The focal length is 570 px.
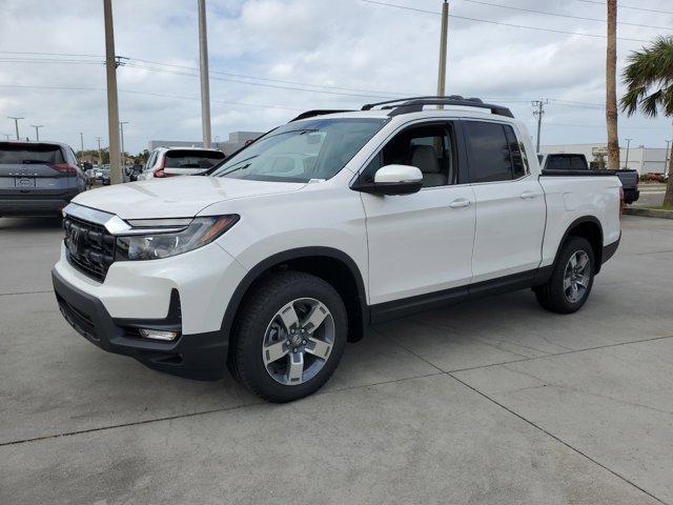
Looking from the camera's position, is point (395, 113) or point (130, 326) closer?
point (130, 326)

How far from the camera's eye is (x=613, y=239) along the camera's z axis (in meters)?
5.99

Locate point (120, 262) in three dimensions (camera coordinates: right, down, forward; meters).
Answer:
(-1.18, 0.05, 3.09)

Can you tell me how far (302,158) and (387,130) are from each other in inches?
25.6

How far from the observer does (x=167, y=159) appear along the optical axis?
1200 centimetres

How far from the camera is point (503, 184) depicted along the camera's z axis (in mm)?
4676

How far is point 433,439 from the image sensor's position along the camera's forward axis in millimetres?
3094

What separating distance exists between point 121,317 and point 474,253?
8.61ft

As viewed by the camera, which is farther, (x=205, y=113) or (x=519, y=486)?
(x=205, y=113)

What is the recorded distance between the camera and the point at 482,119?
471cm

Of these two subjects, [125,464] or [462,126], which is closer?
[125,464]

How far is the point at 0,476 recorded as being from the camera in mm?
2709

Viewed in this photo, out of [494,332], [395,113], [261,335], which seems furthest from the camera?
[494,332]

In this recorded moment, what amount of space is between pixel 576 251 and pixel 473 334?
4.66ft

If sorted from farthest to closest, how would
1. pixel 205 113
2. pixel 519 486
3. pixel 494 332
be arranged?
pixel 205 113
pixel 494 332
pixel 519 486

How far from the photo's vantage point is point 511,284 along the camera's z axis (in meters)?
4.79

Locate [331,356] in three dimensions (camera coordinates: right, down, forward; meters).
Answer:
(-0.03, 0.66, 3.62)

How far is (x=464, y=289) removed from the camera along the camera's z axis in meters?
4.38

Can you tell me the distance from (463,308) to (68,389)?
12.1 ft

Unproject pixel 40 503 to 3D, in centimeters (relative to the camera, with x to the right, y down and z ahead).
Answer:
(-131, 111, 250)

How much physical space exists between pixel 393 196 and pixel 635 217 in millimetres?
15761

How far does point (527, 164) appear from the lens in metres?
5.02

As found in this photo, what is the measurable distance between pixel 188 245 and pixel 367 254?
46.9 inches
